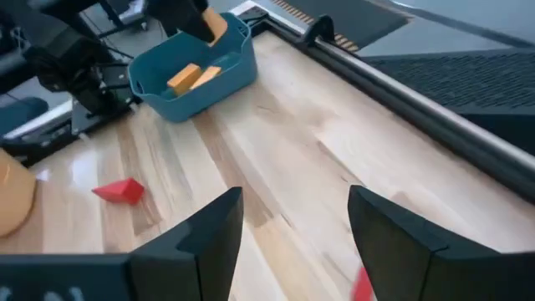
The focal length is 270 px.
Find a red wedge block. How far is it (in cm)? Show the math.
Location: (123, 191)
Edge pixels: (97, 188), (143, 192)
Span in the image = sqrt((143 - 97)**2 + (192 - 188)**2) = 46 px
True span ~ 6.4 cm
Distance from the camera = focal length * true span / span in the image = 270 * 6.4 / 46 = 37.6 cm
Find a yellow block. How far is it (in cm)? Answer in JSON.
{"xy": [212, 71], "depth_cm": 47.0}
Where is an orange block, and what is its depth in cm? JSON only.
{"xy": [190, 73], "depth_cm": 48.5}
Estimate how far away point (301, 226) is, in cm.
29.3
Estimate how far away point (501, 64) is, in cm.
67.8
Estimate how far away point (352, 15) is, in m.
2.17
